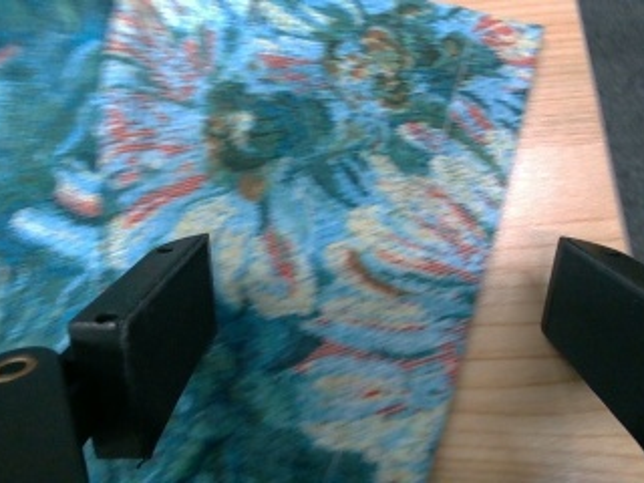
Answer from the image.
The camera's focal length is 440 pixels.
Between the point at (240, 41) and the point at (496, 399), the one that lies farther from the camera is the point at (240, 41).
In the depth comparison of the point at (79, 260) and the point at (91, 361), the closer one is the point at (91, 361).
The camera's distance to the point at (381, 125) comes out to 4.6 in.
